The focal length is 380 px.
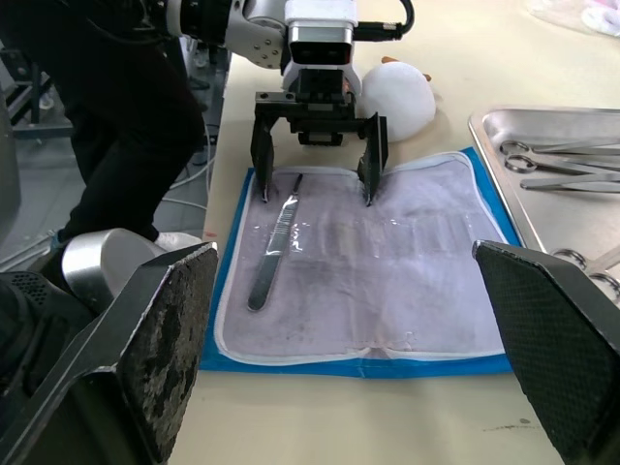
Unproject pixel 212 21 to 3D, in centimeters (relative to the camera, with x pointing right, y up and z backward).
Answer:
(-8.7, 18.3, -33.0)

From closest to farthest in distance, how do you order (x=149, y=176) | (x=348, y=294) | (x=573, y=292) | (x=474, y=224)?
(x=573, y=292) < (x=348, y=294) < (x=474, y=224) < (x=149, y=176)

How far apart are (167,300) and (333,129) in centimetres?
26.4

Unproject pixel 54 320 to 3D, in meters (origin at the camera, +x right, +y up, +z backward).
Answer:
(-0.196, -0.070, -0.286)

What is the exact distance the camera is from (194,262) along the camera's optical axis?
8.2 cm

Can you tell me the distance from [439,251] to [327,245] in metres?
0.071

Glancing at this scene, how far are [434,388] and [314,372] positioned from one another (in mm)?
60

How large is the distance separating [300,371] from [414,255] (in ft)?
0.332

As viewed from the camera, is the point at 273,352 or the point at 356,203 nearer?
the point at 273,352

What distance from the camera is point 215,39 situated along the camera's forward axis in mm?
345

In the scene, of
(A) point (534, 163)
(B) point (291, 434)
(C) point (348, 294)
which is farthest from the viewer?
(A) point (534, 163)

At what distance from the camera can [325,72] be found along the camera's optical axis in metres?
0.293

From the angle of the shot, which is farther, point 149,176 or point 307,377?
point 149,176

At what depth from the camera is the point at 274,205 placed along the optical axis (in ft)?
0.874

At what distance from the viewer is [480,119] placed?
0.345m

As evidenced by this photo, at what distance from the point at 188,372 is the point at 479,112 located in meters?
0.362

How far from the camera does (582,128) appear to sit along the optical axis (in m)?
0.353

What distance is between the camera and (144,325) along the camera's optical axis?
0.060 m

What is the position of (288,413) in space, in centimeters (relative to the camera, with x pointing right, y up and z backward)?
(-1.0, -8.6, -17.5)

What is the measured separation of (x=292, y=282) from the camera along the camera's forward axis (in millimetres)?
220

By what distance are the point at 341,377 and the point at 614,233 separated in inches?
9.12

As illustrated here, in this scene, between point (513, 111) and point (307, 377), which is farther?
point (513, 111)

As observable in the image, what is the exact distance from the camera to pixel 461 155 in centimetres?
31.1
